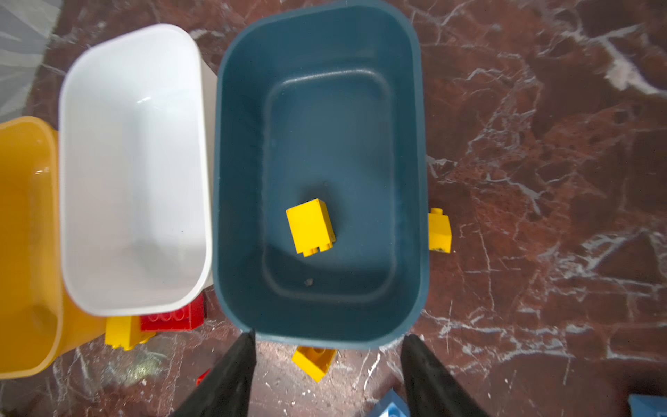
If fog creeps into the image from the bottom edge, which of the yellow lego at (309, 220) or the red lego at (186, 319) is swallowed first?
Answer:
the red lego
Looking from the camera, where would a wedge on the red lego at (186, 319) stop it from drifting sideways into the yellow lego at (309, 220), left or right?
Answer:
right
Suppose the robot picks up the red lego at (186, 319), then the yellow lego at (309, 220). Which way does its hand move between the picks, right or left?
Answer:
right
Would at least one of these be false in the camera view: 'the yellow brick at (438, 222) is right of the gripper', 'the gripper is left of the yellow brick at (438, 222)'?
Answer:
no
Rotating the image by a half turn, which half holds the yellow brick at (438, 222), left or right?
Answer:
left
